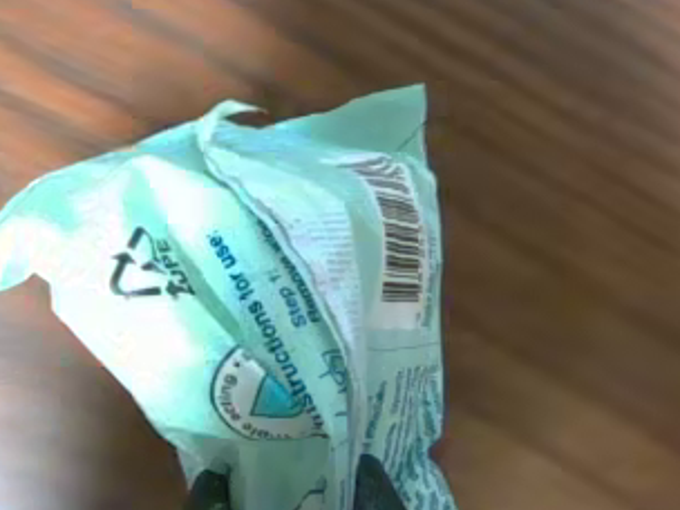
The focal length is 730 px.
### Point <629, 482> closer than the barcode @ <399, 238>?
no

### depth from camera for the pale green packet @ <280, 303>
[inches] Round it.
3 inches

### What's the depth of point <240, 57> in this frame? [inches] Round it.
5 inches

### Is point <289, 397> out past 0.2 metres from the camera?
no

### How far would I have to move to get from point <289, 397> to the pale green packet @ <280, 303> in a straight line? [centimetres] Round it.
1 centimetre

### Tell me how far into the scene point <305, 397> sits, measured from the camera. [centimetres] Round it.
9 centimetres

